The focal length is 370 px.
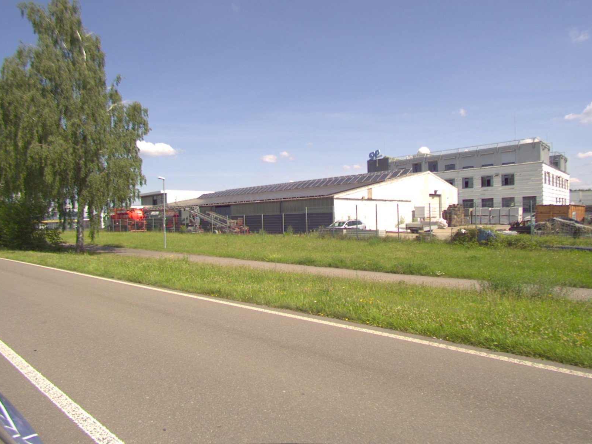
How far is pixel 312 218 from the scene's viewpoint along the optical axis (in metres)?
33.9

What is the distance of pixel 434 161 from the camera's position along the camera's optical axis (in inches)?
2666

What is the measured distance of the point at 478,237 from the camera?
1977 centimetres

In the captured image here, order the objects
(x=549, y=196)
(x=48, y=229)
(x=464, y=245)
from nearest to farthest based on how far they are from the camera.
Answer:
(x=464, y=245) → (x=48, y=229) → (x=549, y=196)

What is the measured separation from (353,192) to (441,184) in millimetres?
21308

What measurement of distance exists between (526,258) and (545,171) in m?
51.5

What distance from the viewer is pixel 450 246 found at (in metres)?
20.3

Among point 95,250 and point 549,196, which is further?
point 549,196

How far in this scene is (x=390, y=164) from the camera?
7394 cm

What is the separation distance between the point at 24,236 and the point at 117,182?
27.2 ft

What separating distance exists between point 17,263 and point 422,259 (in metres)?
18.4

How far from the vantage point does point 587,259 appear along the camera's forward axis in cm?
1526

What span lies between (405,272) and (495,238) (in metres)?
7.25

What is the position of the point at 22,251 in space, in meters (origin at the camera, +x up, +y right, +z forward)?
(-1.75, -16.57, 22.24)

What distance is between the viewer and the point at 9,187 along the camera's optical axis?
31.5m

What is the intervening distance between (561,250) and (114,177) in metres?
23.7

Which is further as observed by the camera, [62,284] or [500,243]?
[500,243]

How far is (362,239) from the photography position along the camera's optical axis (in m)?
24.6

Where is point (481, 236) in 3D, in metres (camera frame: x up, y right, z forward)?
(-0.75, 9.85, 19.68)

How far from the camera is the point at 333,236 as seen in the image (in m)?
26.4

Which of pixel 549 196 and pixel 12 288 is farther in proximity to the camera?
pixel 549 196

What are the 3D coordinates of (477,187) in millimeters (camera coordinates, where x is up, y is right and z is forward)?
(5738, 30721, 62601)

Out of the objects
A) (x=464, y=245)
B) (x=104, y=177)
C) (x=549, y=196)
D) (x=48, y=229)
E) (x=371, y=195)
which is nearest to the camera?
(x=464, y=245)
